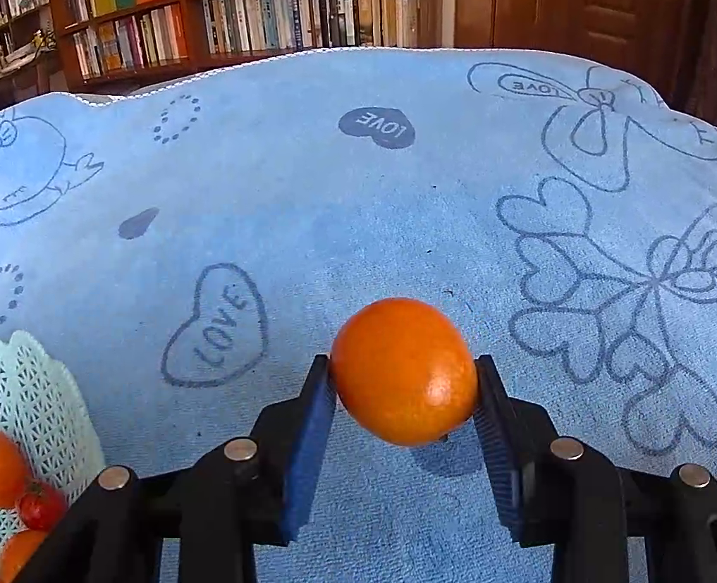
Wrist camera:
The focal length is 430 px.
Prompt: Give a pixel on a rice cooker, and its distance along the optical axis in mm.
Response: The camera can't see the rice cooker from here.

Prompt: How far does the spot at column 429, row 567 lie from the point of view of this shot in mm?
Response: Close to 134 millimeters.

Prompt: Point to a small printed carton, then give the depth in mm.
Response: I can't find the small printed carton in this picture.

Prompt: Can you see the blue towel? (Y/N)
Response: Y

